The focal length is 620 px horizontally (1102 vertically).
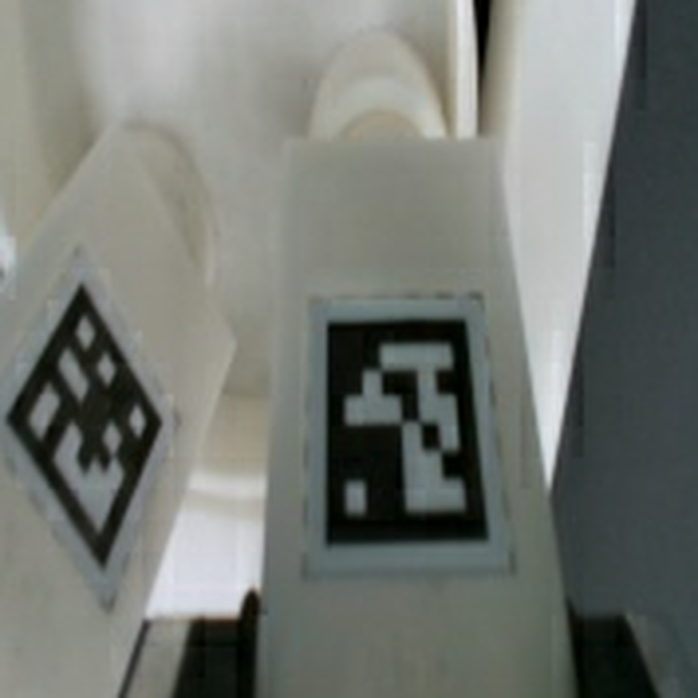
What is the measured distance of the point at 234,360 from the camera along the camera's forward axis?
164 millimetres

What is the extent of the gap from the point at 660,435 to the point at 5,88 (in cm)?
17.0

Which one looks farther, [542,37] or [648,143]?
[648,143]

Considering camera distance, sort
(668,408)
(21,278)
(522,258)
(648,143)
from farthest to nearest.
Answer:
(668,408), (648,143), (522,258), (21,278)

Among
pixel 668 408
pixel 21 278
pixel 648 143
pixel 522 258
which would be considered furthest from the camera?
pixel 668 408

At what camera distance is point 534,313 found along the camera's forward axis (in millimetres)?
132

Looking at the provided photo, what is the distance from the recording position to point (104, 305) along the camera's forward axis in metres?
0.114

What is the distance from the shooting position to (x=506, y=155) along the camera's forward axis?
4.83 inches

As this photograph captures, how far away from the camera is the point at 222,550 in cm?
15.5

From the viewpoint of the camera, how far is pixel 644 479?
17.8 centimetres

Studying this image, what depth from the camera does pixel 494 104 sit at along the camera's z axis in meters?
0.122

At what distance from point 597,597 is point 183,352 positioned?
13.4 centimetres

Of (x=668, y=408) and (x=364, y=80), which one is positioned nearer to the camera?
(x=364, y=80)

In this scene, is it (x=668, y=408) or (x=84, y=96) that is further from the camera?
(x=668, y=408)

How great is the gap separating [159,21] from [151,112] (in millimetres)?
12

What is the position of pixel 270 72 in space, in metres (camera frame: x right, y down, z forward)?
(-0.018, -0.036, 0.143)

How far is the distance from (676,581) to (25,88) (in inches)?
7.49

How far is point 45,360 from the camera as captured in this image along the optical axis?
0.336ft

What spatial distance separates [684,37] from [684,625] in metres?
0.106

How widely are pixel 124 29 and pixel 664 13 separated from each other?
0.123 metres

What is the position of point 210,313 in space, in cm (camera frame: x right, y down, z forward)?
(-3.0, -0.4, 13.5)

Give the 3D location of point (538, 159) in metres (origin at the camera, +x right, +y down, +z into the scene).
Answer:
(0.038, -0.021, 0.122)

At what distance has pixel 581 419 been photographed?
0.173 meters
